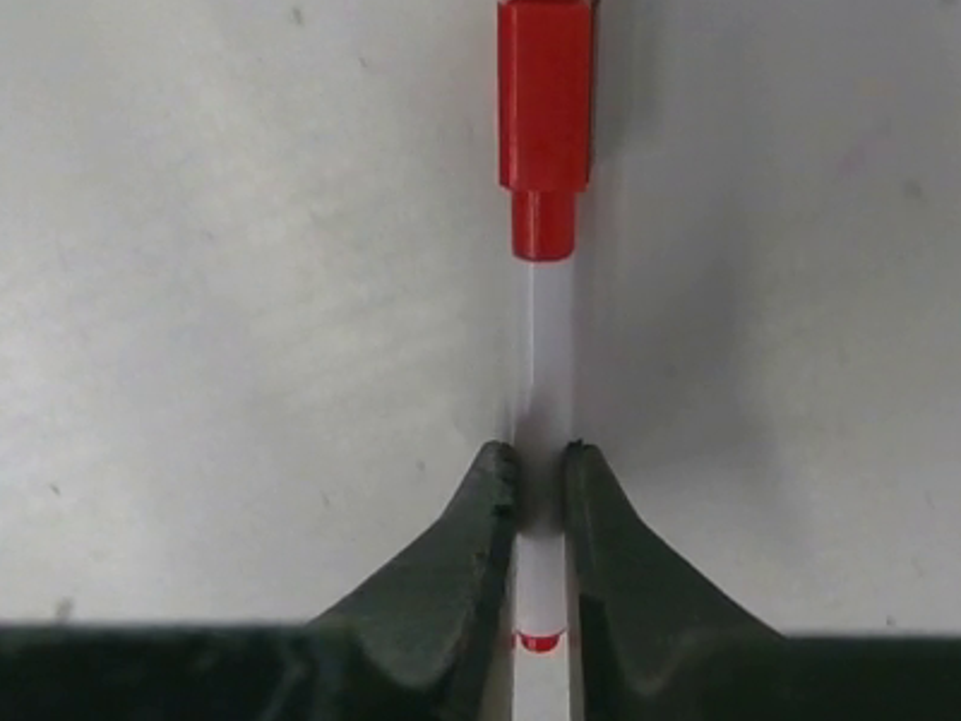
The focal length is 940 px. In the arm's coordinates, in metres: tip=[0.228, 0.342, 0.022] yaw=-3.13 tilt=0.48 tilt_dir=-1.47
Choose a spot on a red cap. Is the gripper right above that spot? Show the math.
Red cap: at (541, 27)
Spot straight below the gripper: (546, 454)
Error right in the picture: about 0.000 m
Error up in the picture: about 0.066 m
Picture right, in the arm's axes = (cos(yaw), sin(yaw)) = (cos(-3.13), sin(-3.13)) = (-1.000, -0.012)
Picture up, in the arm's axes = (-sin(yaw), cos(yaw)) = (0.012, -1.000)
Move = error right * picture right + error up * picture up = 0.000 * (-1.000, -0.012) + 0.066 * (0.012, -1.000) = (0.001, -0.066) m
Goal = tip + move = (0.228, 0.342) + (0.001, -0.066) = (0.229, 0.276) m
Length of the move = sqrt(0.001^2 + (-0.066)^2) = 0.066 m
Lined up (within 0.02 m)? 0.066 >= 0.02, so no
